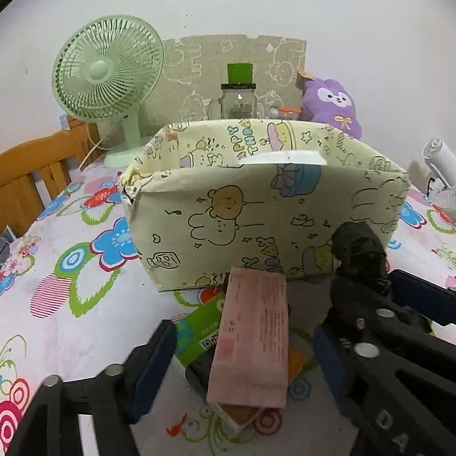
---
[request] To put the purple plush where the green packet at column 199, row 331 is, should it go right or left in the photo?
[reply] Left.
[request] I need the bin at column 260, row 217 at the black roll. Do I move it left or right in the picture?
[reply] Right.
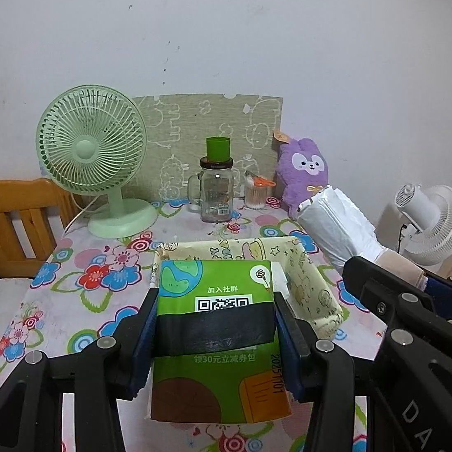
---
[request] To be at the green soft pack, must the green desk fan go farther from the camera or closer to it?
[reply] Closer.
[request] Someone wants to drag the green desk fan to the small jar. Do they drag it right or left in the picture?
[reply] Right.
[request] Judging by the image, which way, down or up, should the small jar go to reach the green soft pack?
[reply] Down.
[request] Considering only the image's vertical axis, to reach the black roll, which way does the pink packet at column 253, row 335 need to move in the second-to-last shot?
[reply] Up.
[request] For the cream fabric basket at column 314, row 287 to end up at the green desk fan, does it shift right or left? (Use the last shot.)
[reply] Left.
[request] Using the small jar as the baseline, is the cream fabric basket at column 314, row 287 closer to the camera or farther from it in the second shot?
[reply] Closer.
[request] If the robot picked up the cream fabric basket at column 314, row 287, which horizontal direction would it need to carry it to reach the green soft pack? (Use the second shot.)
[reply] Left.
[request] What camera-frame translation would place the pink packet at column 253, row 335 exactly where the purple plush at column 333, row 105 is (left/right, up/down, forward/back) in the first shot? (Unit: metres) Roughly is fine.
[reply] Right by 0.20 m, up by 0.39 m, forward by 0.30 m.
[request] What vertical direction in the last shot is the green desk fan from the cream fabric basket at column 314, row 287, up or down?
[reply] Up.
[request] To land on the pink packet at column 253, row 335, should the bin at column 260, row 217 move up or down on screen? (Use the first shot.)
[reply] Down.
